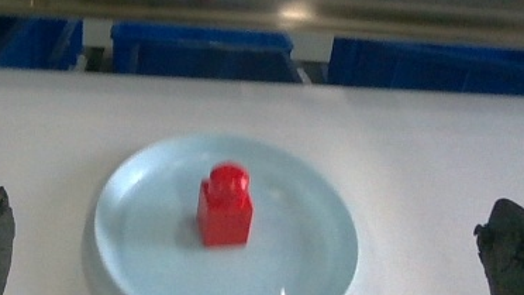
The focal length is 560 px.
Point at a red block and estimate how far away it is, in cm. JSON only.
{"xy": [226, 208], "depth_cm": 37.8}
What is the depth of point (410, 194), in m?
0.455
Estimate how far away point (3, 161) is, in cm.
44.7
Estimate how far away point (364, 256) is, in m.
0.394
